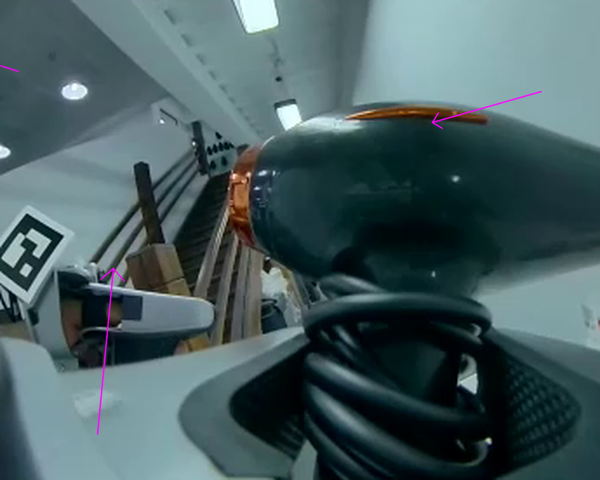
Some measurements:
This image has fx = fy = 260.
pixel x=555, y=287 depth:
48.7 cm
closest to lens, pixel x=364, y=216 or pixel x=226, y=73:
pixel x=364, y=216
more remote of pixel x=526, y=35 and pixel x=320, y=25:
pixel x=320, y=25
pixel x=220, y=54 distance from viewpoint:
180.8 cm
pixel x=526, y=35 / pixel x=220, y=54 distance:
210.6 cm
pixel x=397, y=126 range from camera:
8.1 cm
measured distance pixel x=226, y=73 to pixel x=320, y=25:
89.2 cm
